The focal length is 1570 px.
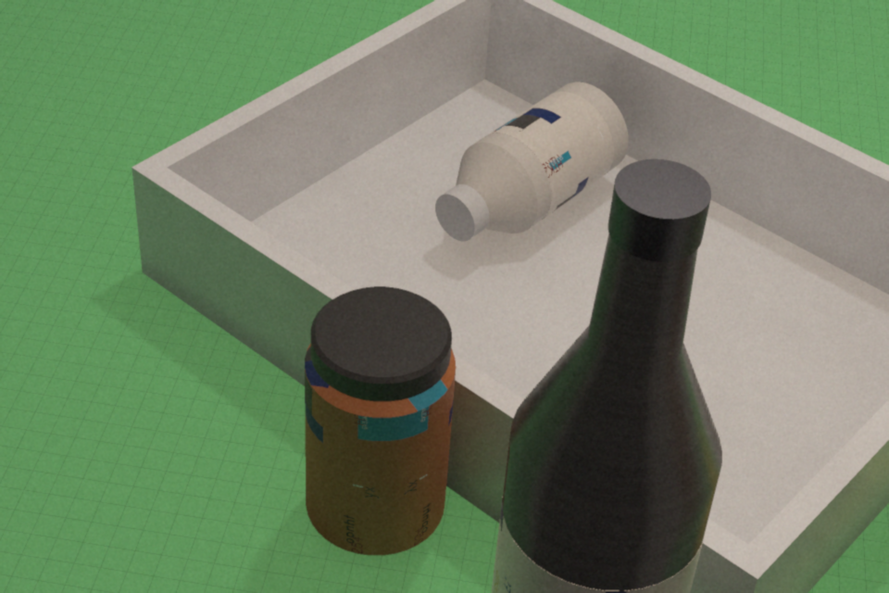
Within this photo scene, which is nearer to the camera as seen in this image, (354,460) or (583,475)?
(583,475)

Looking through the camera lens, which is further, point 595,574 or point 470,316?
point 470,316

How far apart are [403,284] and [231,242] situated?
121 mm

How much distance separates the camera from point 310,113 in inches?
36.40

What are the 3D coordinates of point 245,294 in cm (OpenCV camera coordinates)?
(-10.5, -0.1, 83.1)

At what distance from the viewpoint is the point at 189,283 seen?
2.842 feet

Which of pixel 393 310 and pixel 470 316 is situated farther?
pixel 470 316

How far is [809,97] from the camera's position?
106.6 cm

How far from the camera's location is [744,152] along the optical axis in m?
0.93

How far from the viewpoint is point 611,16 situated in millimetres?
1130

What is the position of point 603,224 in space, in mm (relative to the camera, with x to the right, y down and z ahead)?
(96, -43, 947)

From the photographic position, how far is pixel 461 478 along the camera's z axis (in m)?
0.78

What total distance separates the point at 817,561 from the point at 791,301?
0.689ft

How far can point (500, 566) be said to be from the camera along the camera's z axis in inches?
23.42

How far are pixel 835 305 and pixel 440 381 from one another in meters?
0.31

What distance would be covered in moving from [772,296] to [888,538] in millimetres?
178

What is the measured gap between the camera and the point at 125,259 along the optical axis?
90.4cm

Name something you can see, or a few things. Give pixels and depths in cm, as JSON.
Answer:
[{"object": "bottle", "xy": [534, 163], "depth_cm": 90.0}]
